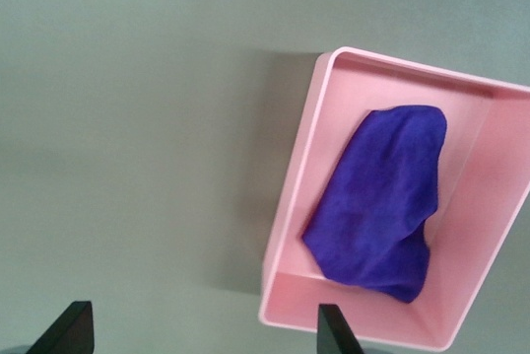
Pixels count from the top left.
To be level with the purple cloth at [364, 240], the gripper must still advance 32.5 centimeters.
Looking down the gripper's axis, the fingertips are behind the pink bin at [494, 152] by 28.1 centimeters.
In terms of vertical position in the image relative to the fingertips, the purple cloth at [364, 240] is further up.
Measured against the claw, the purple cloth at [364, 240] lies right.
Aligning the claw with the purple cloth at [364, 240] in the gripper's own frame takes 18.3 centimeters to the right and 6.6 centimeters down.
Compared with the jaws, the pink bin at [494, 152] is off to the right.
